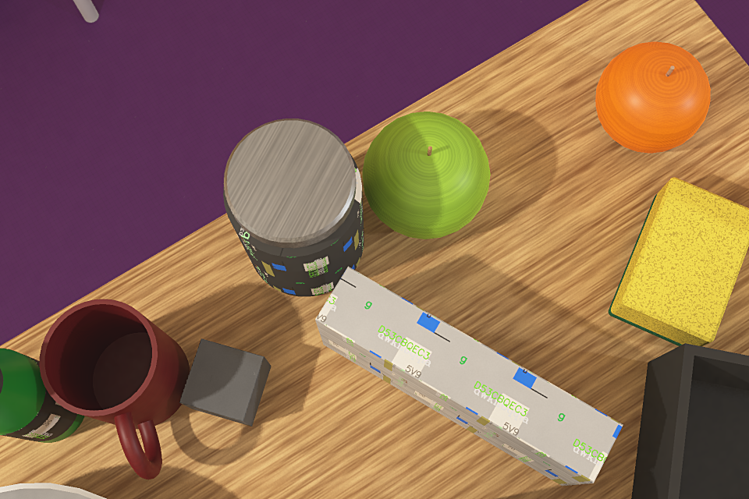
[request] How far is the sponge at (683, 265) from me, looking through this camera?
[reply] approx. 0.580 metres
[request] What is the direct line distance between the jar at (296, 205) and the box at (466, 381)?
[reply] approx. 0.137 metres
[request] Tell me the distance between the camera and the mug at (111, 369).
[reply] approx. 0.597 metres
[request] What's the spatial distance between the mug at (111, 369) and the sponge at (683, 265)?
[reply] approx. 0.376 metres
